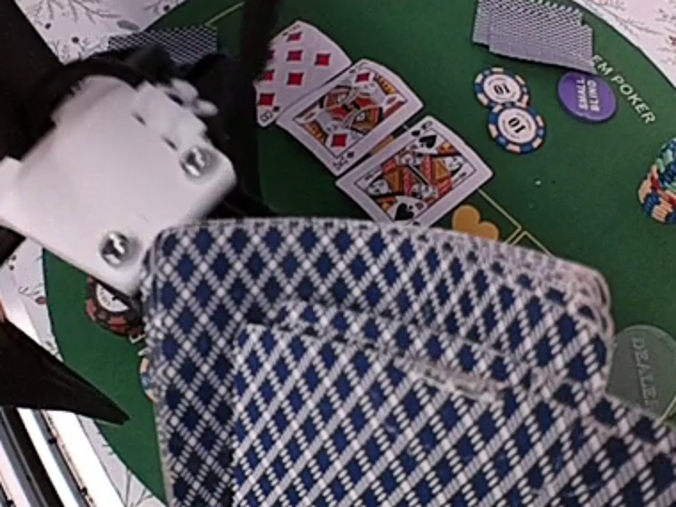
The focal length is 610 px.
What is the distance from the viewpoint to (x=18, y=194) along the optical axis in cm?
13.0

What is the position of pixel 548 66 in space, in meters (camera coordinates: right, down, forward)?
(0.160, -0.140, 0.424)

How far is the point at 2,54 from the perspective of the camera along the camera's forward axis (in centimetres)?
14.0

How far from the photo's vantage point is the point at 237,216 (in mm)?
123

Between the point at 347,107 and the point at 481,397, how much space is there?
0.359 m

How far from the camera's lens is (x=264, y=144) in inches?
15.36

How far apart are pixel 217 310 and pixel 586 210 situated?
354mm

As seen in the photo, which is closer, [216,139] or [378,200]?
[216,139]

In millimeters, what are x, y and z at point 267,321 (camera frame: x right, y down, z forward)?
(-8, 8, 68)

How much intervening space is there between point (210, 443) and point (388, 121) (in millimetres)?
347

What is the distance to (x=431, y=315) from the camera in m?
0.063

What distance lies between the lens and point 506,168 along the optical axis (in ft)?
1.265

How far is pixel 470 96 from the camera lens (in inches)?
16.14

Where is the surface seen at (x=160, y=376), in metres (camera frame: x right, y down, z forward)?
(-0.021, 0.015, 0.070)

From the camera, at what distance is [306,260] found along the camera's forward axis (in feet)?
0.222

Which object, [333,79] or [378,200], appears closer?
[378,200]

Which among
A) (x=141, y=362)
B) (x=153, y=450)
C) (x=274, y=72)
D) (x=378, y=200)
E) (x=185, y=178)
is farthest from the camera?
(x=274, y=72)

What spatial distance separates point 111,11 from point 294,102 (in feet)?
0.611

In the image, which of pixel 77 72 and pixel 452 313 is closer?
pixel 452 313

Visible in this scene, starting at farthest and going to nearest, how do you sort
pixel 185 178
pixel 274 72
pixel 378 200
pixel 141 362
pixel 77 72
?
1. pixel 274 72
2. pixel 378 200
3. pixel 141 362
4. pixel 77 72
5. pixel 185 178

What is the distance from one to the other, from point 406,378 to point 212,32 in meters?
0.414

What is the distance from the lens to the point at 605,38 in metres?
0.443

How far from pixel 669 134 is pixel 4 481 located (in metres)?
0.506
